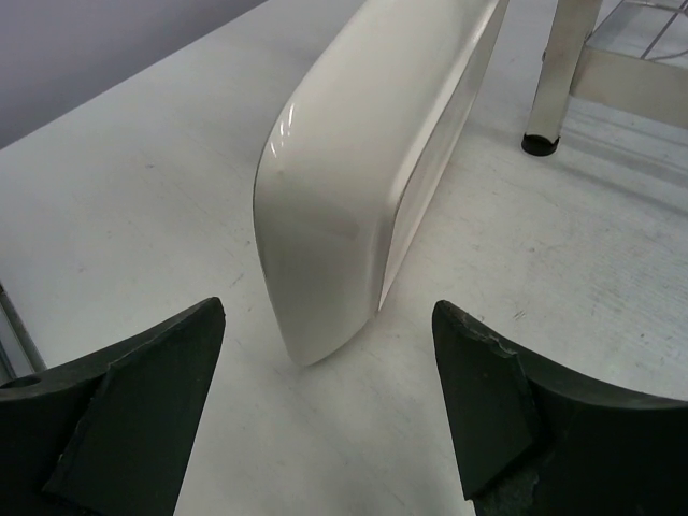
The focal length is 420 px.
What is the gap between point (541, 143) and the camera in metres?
0.29

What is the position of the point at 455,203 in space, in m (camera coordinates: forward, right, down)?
(0.275, 0.072, -0.040)

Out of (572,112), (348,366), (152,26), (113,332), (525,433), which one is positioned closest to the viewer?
(525,433)

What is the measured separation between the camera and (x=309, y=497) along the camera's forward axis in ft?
0.61

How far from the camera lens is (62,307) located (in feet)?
0.90

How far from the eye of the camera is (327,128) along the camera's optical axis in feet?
0.39

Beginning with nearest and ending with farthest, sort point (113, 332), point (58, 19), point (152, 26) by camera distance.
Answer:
1. point (113, 332)
2. point (58, 19)
3. point (152, 26)

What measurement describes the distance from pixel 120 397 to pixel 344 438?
5.41 inches

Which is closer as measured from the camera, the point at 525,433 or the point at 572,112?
the point at 525,433

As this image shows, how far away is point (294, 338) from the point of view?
0.595ft

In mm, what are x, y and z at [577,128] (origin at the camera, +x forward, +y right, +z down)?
(299, 167, -97)

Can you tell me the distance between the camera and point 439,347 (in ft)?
0.46

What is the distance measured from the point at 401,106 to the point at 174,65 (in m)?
0.41

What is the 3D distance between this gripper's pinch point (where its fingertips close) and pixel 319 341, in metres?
0.04

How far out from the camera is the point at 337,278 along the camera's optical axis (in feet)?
0.47

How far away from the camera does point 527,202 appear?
26.6 cm

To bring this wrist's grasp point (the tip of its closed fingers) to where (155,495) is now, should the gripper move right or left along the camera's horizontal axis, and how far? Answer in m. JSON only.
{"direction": "left", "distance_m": 0.038}

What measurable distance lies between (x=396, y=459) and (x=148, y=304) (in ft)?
0.58

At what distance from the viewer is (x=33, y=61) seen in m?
0.42

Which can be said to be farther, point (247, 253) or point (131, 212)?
point (131, 212)

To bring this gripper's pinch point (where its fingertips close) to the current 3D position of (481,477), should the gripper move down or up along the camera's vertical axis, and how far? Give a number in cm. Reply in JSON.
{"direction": "down", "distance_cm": 3.3}

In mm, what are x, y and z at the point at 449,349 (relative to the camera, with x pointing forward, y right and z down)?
(126, 32, 26)

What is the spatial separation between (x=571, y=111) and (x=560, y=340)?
0.627 ft

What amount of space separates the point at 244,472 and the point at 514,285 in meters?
0.17

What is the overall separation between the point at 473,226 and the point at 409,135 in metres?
0.15

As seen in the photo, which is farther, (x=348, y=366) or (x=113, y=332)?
(x=113, y=332)

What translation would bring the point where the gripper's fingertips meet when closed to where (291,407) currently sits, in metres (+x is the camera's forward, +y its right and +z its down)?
(0.063, -0.020, 0.056)
